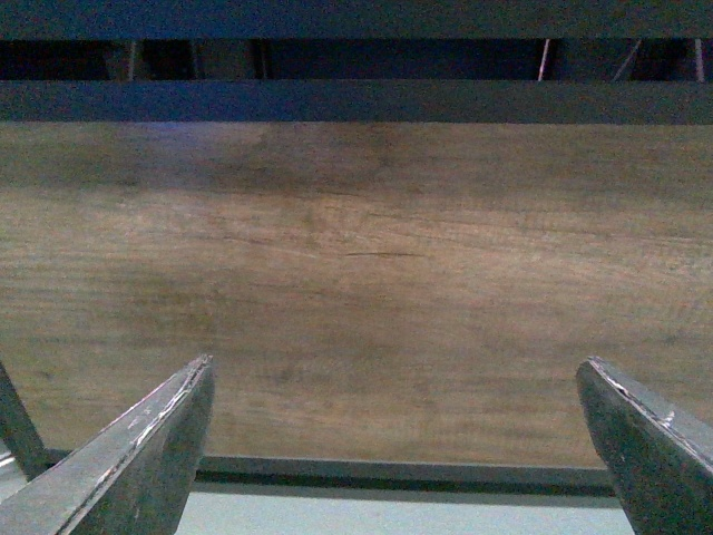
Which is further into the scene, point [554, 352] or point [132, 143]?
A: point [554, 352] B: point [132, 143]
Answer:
A: point [554, 352]
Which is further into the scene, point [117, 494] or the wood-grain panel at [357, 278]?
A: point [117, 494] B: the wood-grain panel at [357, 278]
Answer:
B: the wood-grain panel at [357, 278]
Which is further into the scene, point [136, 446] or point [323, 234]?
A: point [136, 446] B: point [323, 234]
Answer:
B: point [323, 234]
